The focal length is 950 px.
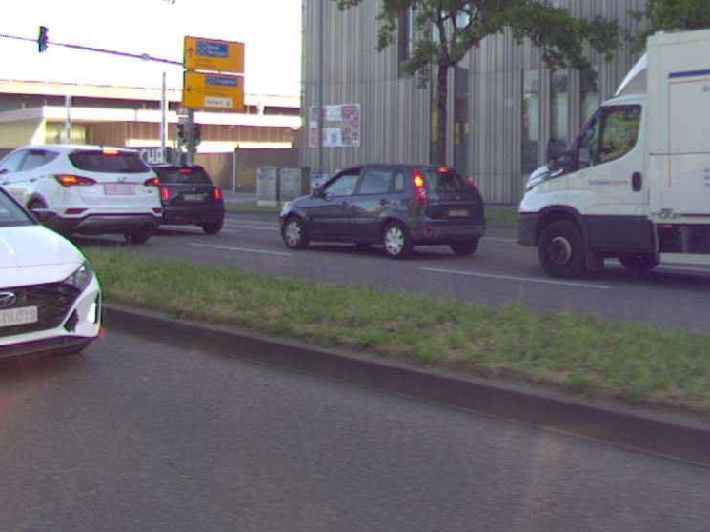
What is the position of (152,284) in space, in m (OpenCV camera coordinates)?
(-2.01, 0.15, 10.18)

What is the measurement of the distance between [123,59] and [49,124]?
30.9 meters

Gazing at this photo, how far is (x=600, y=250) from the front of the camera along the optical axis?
1117cm

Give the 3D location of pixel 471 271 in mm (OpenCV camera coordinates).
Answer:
(1627, 89, 13153)

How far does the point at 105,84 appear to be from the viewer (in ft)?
244

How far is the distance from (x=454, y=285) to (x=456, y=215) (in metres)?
3.21

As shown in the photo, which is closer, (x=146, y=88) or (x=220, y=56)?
(x=220, y=56)

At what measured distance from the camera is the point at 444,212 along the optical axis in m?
14.2

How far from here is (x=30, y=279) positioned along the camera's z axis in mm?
8093

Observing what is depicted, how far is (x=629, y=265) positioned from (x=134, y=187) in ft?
27.3

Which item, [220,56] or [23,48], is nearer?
[23,48]

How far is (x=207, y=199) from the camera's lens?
2021 cm

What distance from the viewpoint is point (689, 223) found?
395 inches

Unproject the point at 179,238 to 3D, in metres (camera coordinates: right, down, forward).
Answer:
(-3.65, -0.62, 21.28)

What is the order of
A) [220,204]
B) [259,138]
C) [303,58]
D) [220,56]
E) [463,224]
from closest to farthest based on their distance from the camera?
[463,224]
[220,204]
[220,56]
[303,58]
[259,138]

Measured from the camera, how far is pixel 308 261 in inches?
586

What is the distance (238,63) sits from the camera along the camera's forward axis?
120 ft

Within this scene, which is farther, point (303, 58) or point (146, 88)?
point (146, 88)

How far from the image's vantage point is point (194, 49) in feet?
117

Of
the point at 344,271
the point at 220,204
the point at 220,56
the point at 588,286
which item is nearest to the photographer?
the point at 588,286

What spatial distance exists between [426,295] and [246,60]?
30.6 metres

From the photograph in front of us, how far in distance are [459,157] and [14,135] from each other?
39.9 metres

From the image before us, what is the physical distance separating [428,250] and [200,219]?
6607 millimetres
